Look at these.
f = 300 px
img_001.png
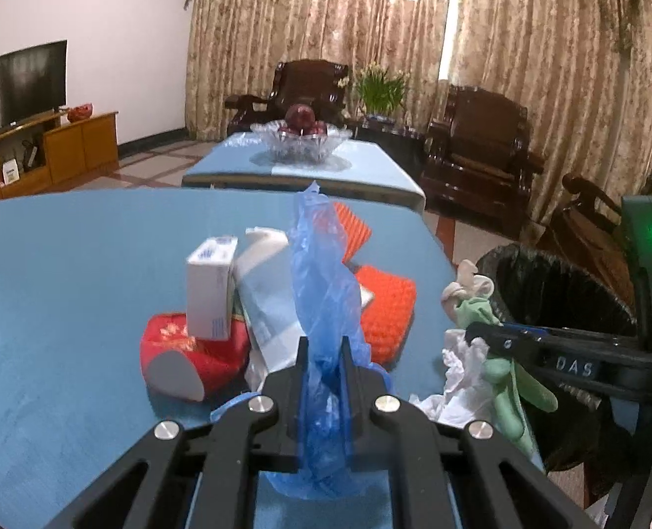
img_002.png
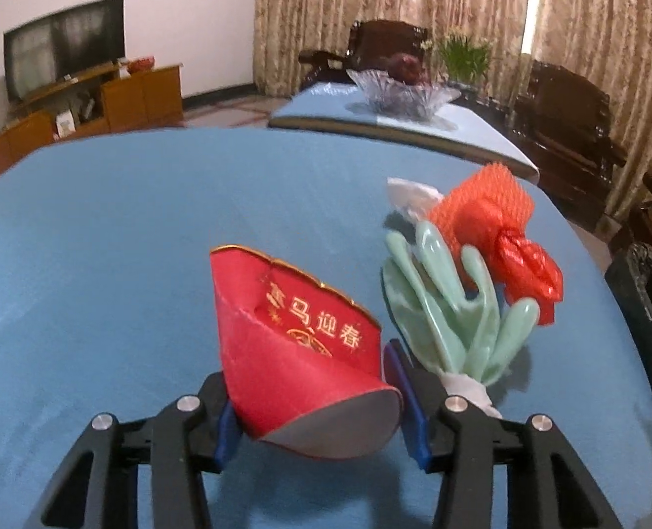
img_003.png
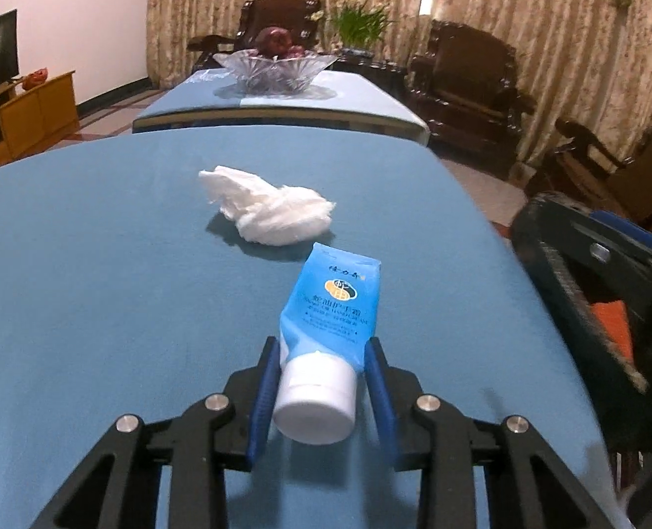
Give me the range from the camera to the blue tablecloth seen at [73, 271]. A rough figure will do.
Approximately 18cm.
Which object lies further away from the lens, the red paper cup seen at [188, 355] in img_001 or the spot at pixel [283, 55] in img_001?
The spot at pixel [283, 55] in img_001, by depth.
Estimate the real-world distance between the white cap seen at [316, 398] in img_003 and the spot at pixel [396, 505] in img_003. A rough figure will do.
About 8cm, straight-line.
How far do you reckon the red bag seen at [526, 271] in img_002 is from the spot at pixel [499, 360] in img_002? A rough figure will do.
Around 5cm, point to point.
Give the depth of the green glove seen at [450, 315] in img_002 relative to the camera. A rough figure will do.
14cm from the camera.
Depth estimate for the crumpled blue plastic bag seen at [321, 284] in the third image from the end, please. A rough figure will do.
It's about 13cm away.
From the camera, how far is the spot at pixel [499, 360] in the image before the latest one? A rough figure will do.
It's roughly 13cm from the lens.
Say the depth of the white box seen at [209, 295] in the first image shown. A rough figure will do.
19cm.
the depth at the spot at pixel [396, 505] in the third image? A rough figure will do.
Approximately 11cm.
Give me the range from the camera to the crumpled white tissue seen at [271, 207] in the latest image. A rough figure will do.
The depth is 21cm.
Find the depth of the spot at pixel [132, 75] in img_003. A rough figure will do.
Estimated at 253cm.
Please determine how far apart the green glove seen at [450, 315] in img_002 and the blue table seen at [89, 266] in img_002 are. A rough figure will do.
The distance is about 28cm.
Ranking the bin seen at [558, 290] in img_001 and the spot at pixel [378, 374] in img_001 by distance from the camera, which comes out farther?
Probably the bin seen at [558, 290] in img_001.
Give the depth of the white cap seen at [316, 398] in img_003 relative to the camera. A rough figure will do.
Around 9cm.
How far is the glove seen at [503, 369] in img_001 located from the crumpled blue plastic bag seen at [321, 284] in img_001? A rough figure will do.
Around 13cm, point to point.
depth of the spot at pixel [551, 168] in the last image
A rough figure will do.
It's about 131cm away.
